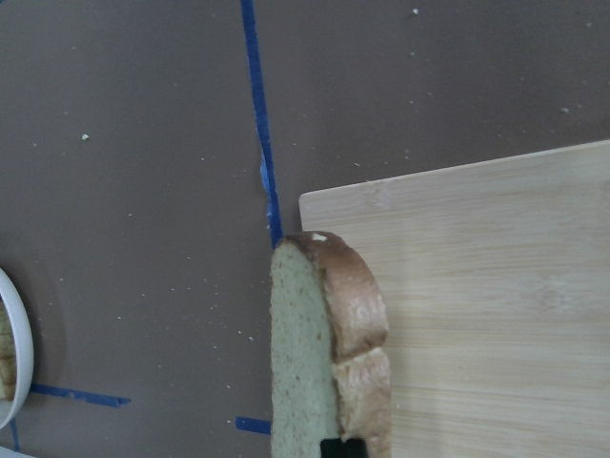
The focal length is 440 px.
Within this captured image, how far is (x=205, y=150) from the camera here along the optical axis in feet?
1.06

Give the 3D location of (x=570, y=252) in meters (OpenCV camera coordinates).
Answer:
(0.120, 0.011, 0.200)

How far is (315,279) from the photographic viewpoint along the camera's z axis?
0.574 feet

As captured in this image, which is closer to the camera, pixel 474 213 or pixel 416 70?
pixel 474 213

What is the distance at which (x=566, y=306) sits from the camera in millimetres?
203

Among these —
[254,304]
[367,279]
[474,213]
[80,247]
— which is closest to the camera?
[367,279]

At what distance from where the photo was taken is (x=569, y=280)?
0.20 m

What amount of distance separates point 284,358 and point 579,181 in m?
0.15

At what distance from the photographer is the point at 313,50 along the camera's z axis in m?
0.27

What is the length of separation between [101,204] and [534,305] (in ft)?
1.13

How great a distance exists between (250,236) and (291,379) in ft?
0.43

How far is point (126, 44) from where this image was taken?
353mm

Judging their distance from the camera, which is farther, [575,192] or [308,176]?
[308,176]

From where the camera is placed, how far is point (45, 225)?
43.4 cm

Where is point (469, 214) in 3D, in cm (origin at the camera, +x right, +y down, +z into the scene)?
(8.1, -0.7, 22.0)

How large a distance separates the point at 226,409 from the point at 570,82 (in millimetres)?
306

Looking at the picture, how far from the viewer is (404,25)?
0.799 feet

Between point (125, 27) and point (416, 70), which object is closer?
point (416, 70)

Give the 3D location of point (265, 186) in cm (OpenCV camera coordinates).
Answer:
(-2.8, -2.8, 29.9)

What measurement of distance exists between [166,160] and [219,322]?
13.2 centimetres

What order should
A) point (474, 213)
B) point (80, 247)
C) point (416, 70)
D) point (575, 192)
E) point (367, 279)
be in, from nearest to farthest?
point (367, 279) < point (575, 192) < point (474, 213) < point (416, 70) < point (80, 247)

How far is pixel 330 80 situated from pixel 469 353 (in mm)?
174

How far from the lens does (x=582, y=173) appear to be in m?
0.20
